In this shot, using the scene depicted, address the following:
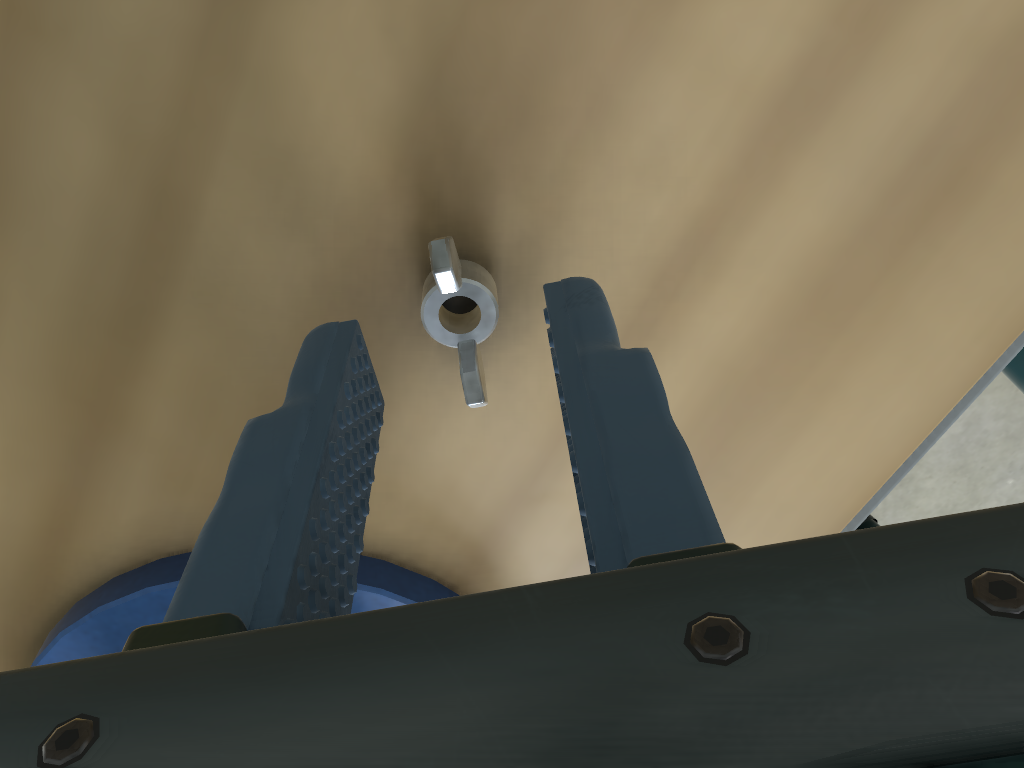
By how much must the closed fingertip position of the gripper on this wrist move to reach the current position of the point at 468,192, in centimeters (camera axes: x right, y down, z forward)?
(0.1, -3.1, 0.7)

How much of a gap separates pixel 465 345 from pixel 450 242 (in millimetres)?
24

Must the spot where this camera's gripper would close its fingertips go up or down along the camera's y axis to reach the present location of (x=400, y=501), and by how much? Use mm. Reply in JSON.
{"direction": "down", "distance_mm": 37}

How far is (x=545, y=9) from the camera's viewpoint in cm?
14.2

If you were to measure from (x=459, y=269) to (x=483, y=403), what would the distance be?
0.03 metres

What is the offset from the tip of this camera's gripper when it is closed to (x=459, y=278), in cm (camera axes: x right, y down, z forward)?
(0.0, -1.3, 0.2)

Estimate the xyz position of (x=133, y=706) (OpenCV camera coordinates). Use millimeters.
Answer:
(-30, 26, 63)

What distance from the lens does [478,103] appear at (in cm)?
15.0

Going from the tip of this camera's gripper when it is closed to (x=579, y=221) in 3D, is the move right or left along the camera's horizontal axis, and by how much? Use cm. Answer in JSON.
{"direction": "right", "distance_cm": 2.4}

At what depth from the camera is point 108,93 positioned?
0.477ft

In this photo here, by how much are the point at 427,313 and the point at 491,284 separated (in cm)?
1.5

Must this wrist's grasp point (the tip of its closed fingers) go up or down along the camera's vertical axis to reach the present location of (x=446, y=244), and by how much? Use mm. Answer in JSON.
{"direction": "up", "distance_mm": 18}

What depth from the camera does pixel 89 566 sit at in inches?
8.09

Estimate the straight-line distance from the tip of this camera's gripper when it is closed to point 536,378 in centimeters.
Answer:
3.5

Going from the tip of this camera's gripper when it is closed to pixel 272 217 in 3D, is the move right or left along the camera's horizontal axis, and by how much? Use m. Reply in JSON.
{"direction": "left", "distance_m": 0.038}

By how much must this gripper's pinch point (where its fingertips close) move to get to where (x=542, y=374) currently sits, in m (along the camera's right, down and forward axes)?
(0.017, 0.005, 0.030)

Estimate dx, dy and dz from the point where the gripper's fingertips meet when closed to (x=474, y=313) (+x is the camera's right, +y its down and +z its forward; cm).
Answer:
(0.2, -0.8, 1.7)

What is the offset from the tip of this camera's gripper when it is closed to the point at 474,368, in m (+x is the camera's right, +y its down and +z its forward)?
(0.002, 0.004, 0.008)

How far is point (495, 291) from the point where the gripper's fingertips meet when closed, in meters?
0.02

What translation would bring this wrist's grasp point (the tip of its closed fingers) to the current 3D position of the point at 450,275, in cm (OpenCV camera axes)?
(-0.2, -1.3, -0.6)
